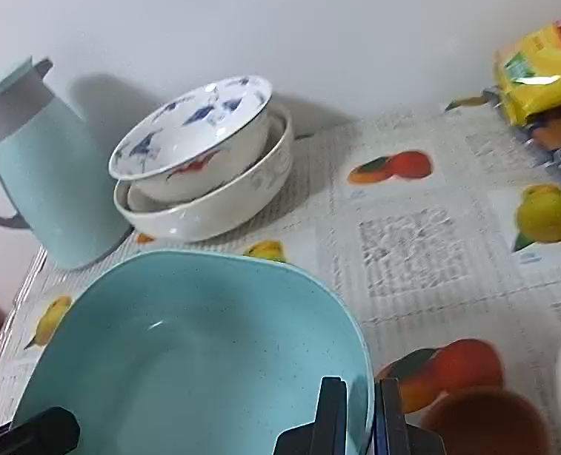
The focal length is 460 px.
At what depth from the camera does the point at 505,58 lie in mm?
419

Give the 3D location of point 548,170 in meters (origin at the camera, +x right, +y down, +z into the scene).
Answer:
(0.241, -0.058, 0.364)

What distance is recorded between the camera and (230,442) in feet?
0.479

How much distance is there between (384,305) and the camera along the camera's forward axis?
12.66 inches

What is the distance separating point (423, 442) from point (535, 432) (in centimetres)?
15.8

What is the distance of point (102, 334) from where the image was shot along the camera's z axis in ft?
0.602

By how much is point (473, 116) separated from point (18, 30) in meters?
0.568

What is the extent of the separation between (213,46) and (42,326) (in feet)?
1.207

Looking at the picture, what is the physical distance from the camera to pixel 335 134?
0.537 meters

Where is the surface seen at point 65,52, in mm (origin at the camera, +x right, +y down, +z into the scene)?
(-275, -220, 499)

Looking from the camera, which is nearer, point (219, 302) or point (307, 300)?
point (307, 300)

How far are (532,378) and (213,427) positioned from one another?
0.198 metres

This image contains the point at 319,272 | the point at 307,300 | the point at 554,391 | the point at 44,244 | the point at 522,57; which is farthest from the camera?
the point at 44,244

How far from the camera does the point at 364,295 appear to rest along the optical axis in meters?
0.334

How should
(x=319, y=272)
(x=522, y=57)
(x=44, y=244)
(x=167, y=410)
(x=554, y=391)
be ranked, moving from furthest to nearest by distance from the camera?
(x=44, y=244) → (x=522, y=57) → (x=319, y=272) → (x=554, y=391) → (x=167, y=410)

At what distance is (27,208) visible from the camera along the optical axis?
0.460 meters

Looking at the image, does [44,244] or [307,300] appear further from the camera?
[44,244]

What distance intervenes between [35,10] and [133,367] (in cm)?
49.5

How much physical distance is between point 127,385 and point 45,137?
35.4cm

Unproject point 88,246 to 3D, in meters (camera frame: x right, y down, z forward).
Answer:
(-0.224, 0.017, 0.499)

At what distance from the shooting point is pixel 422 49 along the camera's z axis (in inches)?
19.57

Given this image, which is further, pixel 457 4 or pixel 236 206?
pixel 457 4

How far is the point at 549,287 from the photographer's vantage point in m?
0.280
